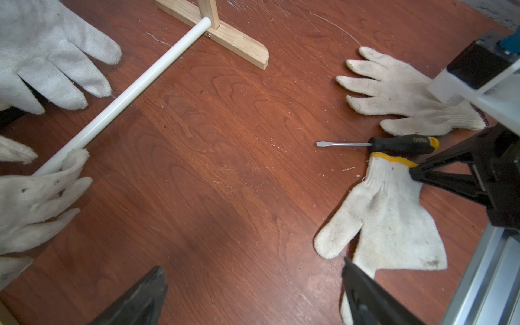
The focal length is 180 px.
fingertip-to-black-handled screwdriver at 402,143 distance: 25.5 centimeters
